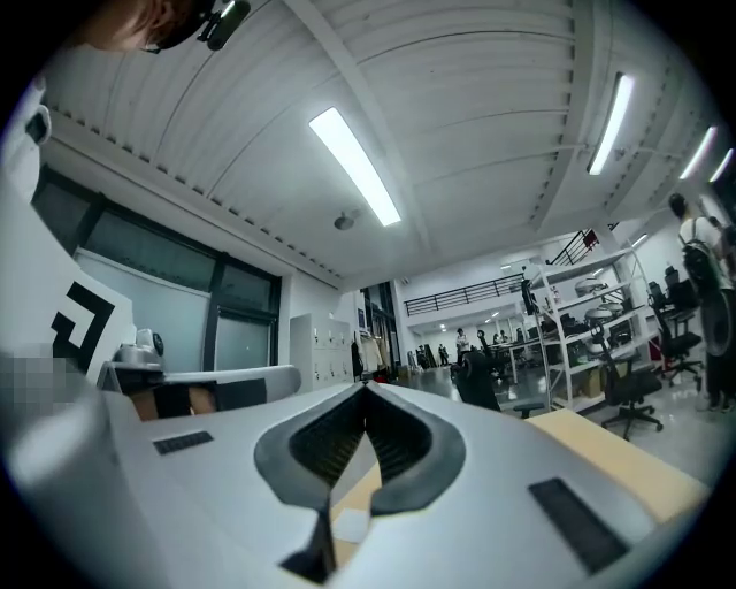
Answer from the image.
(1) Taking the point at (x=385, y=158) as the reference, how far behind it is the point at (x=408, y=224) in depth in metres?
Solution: 0.89 meters
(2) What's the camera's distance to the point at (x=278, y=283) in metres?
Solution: 2.54 meters
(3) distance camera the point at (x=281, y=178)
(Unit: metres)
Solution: 1.38 meters
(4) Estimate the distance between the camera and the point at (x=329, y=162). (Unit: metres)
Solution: 1.31 meters
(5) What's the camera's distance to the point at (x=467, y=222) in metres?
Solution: 2.16 meters
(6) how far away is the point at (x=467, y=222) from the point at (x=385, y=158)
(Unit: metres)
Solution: 1.53 meters
